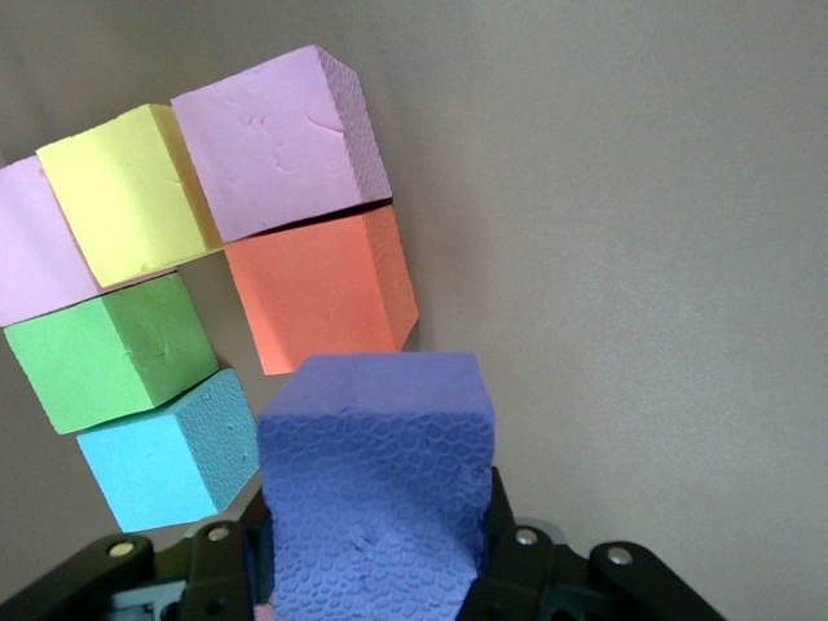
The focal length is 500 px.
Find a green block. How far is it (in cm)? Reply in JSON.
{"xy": [110, 351], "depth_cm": 23.0}
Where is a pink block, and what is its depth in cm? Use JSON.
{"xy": [278, 144], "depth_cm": 19.1}
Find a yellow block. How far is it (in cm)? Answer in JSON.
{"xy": [123, 194], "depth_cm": 20.7}
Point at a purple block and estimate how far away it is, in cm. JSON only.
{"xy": [377, 497], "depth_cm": 12.5}
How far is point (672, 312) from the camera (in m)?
0.240
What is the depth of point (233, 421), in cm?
27.6
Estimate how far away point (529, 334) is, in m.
0.254
